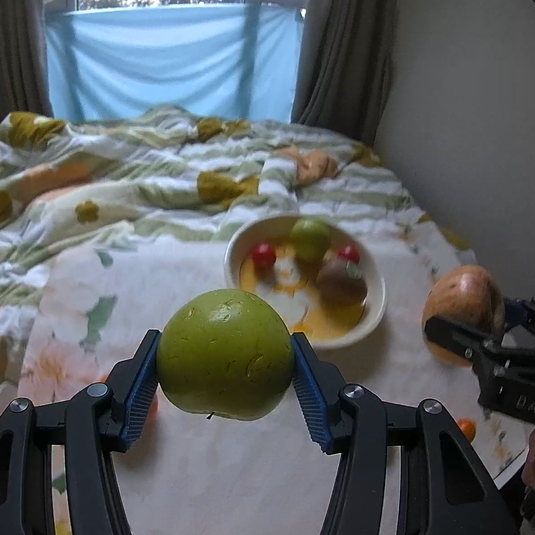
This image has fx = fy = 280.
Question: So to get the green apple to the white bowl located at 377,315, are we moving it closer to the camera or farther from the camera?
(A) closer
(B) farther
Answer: B

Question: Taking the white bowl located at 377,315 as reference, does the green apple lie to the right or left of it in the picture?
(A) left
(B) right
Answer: A

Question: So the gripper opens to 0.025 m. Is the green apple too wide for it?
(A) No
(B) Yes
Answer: B

